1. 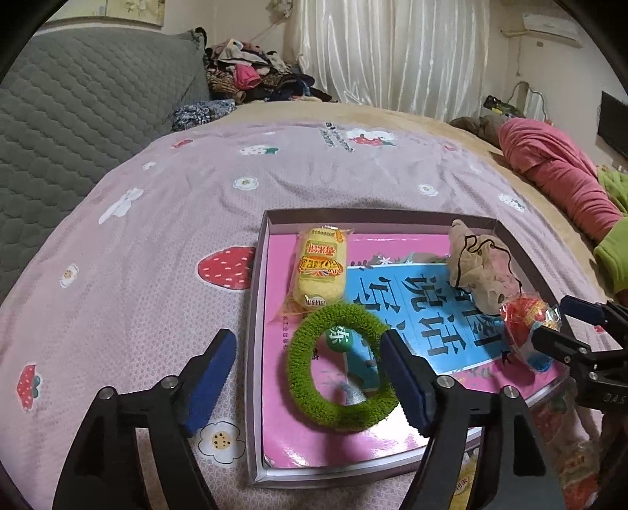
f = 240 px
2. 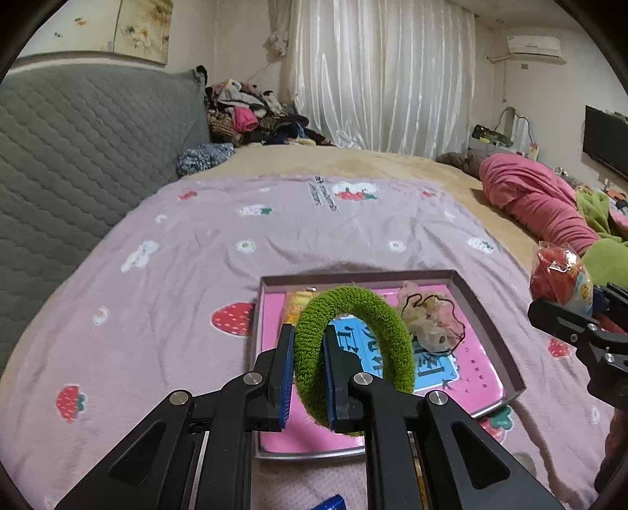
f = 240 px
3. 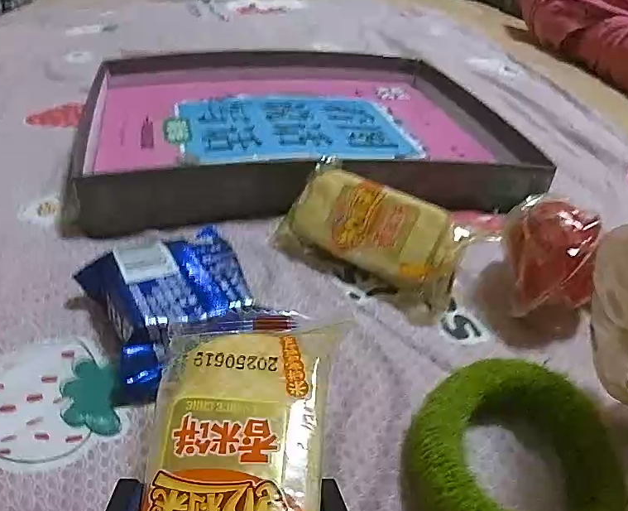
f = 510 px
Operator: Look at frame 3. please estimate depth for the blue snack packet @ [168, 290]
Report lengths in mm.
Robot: Approx. 183mm.
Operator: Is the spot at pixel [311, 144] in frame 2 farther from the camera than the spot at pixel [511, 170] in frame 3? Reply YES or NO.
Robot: YES.
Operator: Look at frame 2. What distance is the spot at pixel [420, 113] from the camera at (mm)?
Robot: Approx. 2056mm.
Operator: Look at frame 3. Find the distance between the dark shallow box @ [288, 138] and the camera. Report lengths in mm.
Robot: Approx. 357mm.
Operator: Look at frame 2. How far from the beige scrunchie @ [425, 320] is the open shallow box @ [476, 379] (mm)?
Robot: Approx. 107mm.
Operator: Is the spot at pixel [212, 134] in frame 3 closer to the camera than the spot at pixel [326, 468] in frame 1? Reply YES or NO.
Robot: NO.
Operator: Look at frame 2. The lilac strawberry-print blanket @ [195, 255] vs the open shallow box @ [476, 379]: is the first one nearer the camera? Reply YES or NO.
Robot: NO.
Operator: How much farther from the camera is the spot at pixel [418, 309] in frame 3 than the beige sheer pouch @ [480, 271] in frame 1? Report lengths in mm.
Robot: 53mm.
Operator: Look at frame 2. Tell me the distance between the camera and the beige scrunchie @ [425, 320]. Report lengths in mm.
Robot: Approx. 254mm.
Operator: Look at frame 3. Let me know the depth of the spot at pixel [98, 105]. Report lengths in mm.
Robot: Approx. 360mm.
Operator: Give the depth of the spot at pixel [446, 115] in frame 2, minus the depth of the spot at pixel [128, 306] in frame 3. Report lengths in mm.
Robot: 1902mm.
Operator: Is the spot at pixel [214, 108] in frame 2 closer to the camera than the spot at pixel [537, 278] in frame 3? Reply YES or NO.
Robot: NO.
